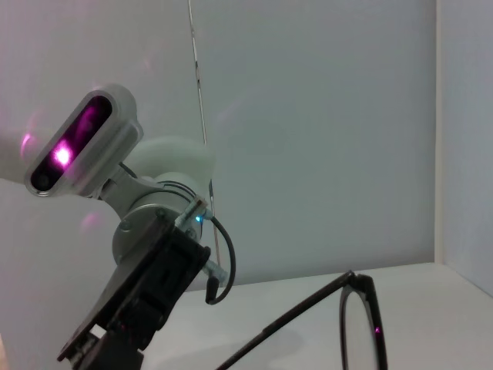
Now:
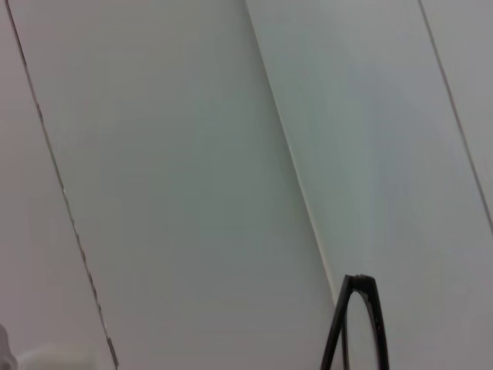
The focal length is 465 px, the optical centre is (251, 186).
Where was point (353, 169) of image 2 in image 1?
out of view
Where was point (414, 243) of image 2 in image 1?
out of view
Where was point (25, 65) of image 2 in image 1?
out of view
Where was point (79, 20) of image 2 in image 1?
out of view
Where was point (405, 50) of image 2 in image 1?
out of view
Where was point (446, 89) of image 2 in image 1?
out of view
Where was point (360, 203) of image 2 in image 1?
out of view
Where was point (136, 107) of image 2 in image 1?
out of view
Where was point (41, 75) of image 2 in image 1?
out of view
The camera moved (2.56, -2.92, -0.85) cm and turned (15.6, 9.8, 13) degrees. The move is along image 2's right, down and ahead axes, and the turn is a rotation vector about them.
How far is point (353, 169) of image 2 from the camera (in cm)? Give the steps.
In image 1: out of view, so can't triangulate
Depth by eye ~ 55.3 cm
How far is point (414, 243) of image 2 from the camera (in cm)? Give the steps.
In image 1: out of view, so can't triangulate
Depth by eye ~ 54.2 cm
